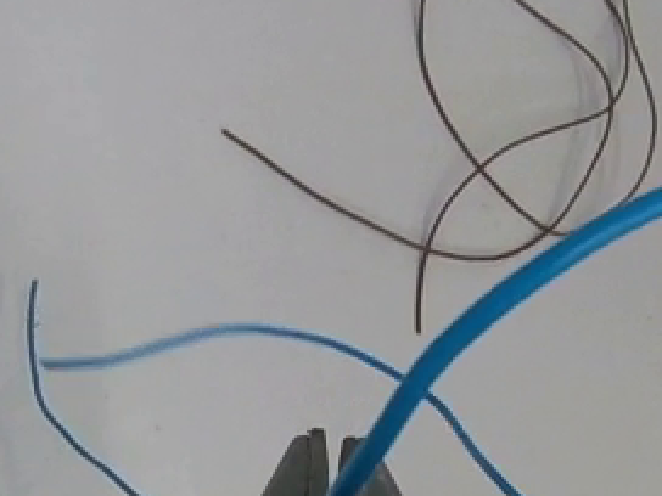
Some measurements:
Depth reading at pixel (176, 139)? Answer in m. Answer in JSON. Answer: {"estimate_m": 0.368}
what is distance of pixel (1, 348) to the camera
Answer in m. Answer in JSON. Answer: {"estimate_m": 0.328}
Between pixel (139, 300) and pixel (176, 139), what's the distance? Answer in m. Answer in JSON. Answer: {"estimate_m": 0.064}
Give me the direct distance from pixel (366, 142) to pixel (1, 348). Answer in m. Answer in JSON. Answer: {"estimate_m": 0.165}
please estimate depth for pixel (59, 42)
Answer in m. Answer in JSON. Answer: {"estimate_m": 0.361}
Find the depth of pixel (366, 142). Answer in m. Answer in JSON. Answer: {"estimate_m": 0.395}
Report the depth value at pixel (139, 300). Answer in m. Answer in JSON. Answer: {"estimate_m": 0.348}
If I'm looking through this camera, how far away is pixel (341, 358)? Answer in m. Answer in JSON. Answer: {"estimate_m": 0.370}
